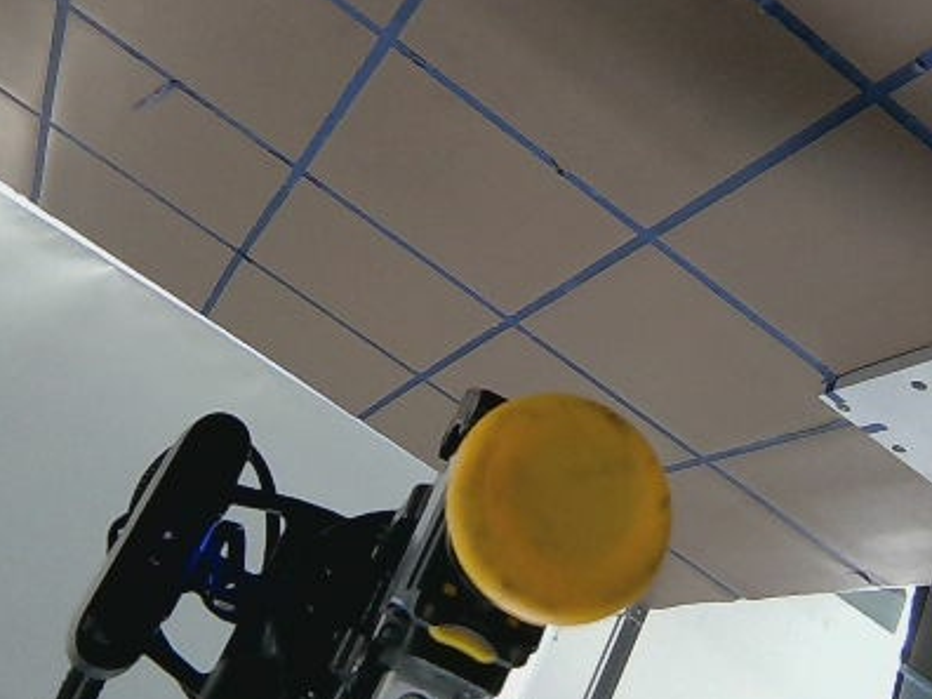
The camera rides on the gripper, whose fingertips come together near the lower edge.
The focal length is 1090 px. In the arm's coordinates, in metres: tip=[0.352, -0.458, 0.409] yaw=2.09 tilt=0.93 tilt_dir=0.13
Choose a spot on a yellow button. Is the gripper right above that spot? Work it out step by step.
Yellow button: pixel (558, 495)
Going straight down, the gripper lands at: (642, 592)
Error right in the image ≈ -0.016 m
Error up in the image ≈ 0.013 m
Image right, in the arm's axes = (cos(yaw), sin(yaw)) = (cos(2.09), sin(2.09)) = (-0.496, 0.868)
Image up, in the arm's axes = (-sin(yaw), cos(yaw)) = (-0.868, -0.496)
Move = error right · image right + error up · image up = -0.016 · (-0.496, 0.868) + 0.013 · (-0.868, -0.496) = (-0.003, -0.020) m
New position = tip + move = (0.352, -0.458) + (-0.003, -0.020) = (0.349, -0.478) m
Distance to move = √((-0.003)² + (-0.020)²) = 0.02022 m
Lined up (within 0.02 m)? 0.02022 ≥ 0.02, so no
